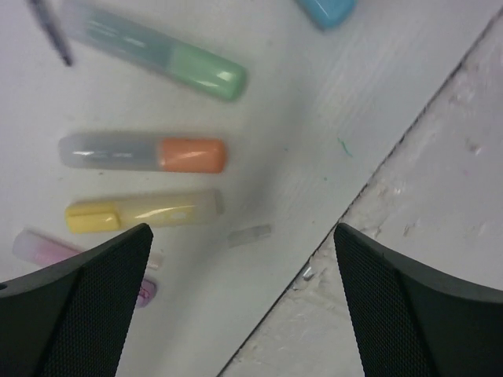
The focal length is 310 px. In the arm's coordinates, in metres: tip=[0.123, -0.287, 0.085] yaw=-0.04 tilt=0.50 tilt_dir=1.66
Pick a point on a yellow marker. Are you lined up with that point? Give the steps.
Yellow marker: pixel (175, 210)
Spot straight below the gripper: (251, 184)
Error right in the image ≈ -0.056 m
Error up in the image ≈ -0.018 m
Image right, in the arm's axes = (cos(yaw), sin(yaw)) = (cos(-0.04), sin(-0.04)) = (0.999, -0.040)
Image up, in the arm's axes = (-sin(yaw), cos(yaw)) = (0.040, 0.999)
Move = error right × image right + error up × image up = -0.056 × (0.999, -0.040) + (-0.018) × (0.040, 0.999) = (-0.057, -0.016) m
Target = tip + move = (0.123, -0.287) + (-0.057, -0.016) = (0.066, -0.303) m
Distance to move = √((-0.057)² + (-0.016)²) = 0.059 m
Lined up (within 0.02 m)? 0.059 ≥ 0.02, so no
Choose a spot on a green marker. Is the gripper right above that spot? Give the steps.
Green marker: pixel (126, 39)
Spot straight below the gripper: (251, 184)
Error right in the image ≈ -0.076 m
Error up in the image ≈ 0.096 m
Image right, in the arm's axes = (cos(yaw), sin(yaw)) = (cos(-0.04), sin(-0.04)) = (0.999, -0.040)
Image up, in the arm's axes = (-sin(yaw), cos(yaw)) = (0.040, 0.999)
Move = error right × image right + error up × image up = -0.076 × (0.999, -0.040) + 0.096 × (0.040, 0.999) = (-0.072, 0.099) m
Target = tip + move = (0.123, -0.287) + (-0.072, 0.099) = (0.051, -0.188) m
Distance to move = √((-0.072)² + 0.099²) = 0.122 m
Lined up (within 0.02 m)? 0.122 ≥ 0.02, so no
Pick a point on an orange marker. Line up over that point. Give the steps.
Orange marker: pixel (118, 151)
Spot straight below the gripper: (251, 184)
Error right in the image ≈ -0.091 m
Error up in the image ≈ 0.026 m
Image right, in the arm's axes = (cos(yaw), sin(yaw)) = (cos(-0.04), sin(-0.04)) = (0.999, -0.040)
Image up, in the arm's axes = (-sin(yaw), cos(yaw)) = (0.040, 0.999)
Move = error right × image right + error up × image up = -0.091 × (0.999, -0.040) + 0.026 × (0.040, 0.999) = (-0.090, 0.030) m
Target = tip + move = (0.123, -0.287) + (-0.090, 0.030) = (0.033, -0.257) m
Distance to move = √((-0.090)² + 0.030²) = 0.095 m
Already lined up (within 0.02 m)? 0.095 ≥ 0.02, so no
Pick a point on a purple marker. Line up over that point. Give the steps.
Purple marker: pixel (32, 247)
Spot straight below the gripper: (251, 184)
Error right in the image ≈ -0.178 m
Error up in the image ≈ -0.057 m
Image right, in the arm's axes = (cos(yaw), sin(yaw)) = (cos(-0.04), sin(-0.04)) = (0.999, -0.040)
Image up, in the arm's axes = (-sin(yaw), cos(yaw)) = (0.040, 0.999)
Move = error right × image right + error up × image up = -0.178 × (0.999, -0.040) + (-0.057) × (0.040, 0.999) = (-0.180, -0.050) m
Target = tip + move = (0.123, -0.287) + (-0.180, -0.050) = (-0.057, -0.337) m
Distance to move = √((-0.180)² + (-0.050)²) = 0.187 m
Already lined up (within 0.02 m)? 0.187 ≥ 0.02, so no
